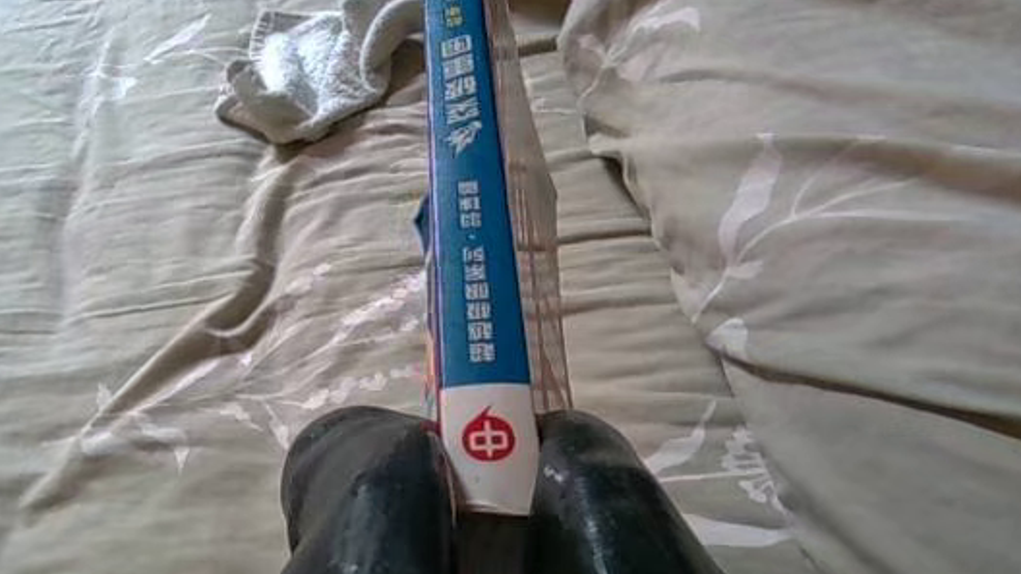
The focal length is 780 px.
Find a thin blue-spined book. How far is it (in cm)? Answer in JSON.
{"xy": [478, 232], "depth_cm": 11.0}
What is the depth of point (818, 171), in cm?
34.7
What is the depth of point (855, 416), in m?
0.29
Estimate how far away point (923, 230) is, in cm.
31.3
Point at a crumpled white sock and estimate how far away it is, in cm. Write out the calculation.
Location: (314, 64)
Edges: (218, 99), (410, 38)
Size in pixels = sqrt((410 - 218)**2 + (99 - 38)**2) = 201 px
True size ~ 16.2 cm
Distance = focal length * true size / size in pixels = 780 * 16.2 / 201 = 62.9 cm
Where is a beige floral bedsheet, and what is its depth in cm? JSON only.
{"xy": [122, 428], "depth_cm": 44.8}
